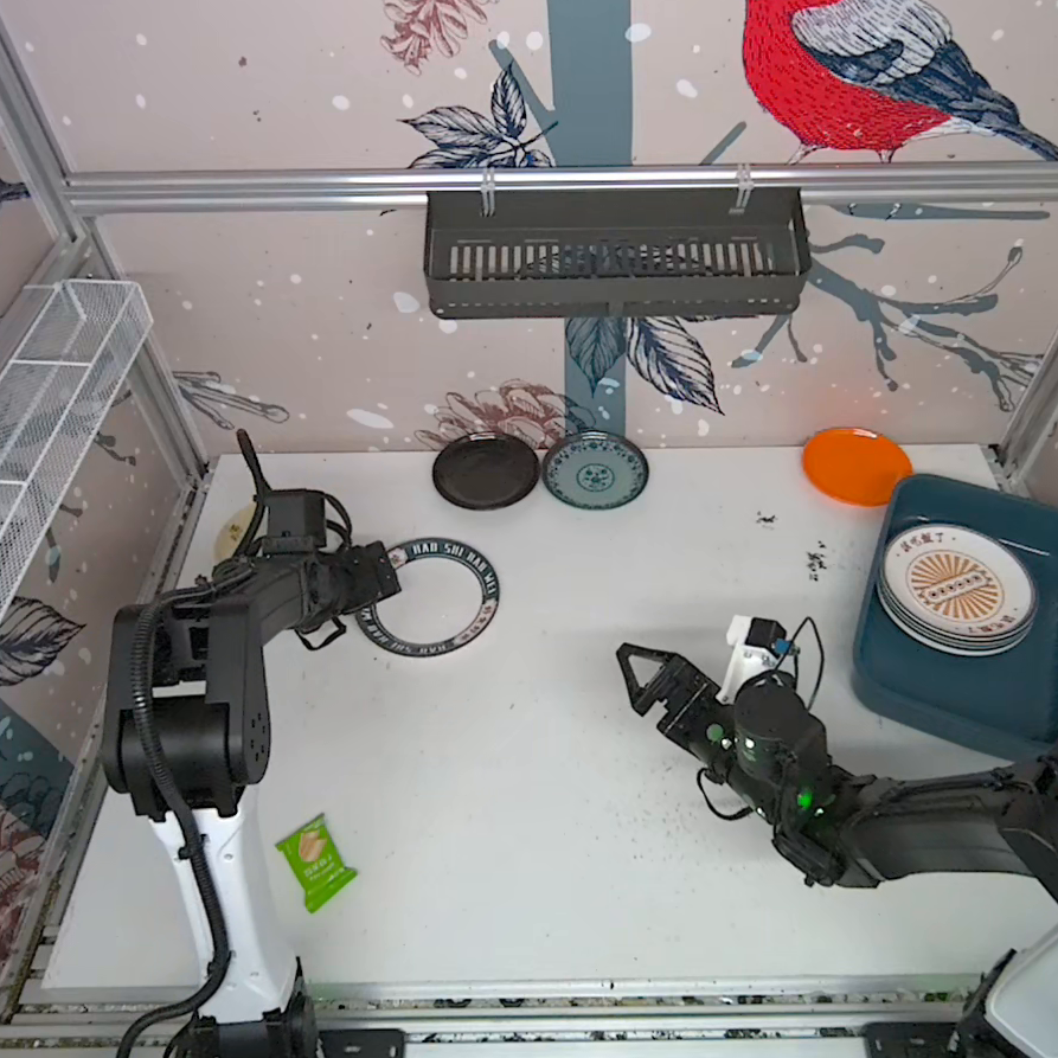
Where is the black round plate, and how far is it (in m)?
(483, 474), 1.308 m
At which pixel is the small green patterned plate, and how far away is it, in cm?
(588, 468), 121.1 cm
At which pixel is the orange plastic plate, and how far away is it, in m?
(863, 468), 1.205 m
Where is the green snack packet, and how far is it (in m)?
(311, 850), 0.861 m
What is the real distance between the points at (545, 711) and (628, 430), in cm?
45.3
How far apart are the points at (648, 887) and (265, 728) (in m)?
0.443
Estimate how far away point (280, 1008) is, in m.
0.642
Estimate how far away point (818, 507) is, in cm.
117.7
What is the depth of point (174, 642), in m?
0.606
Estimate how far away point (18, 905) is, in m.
0.883
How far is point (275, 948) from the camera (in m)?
0.655
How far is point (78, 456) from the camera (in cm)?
80.9
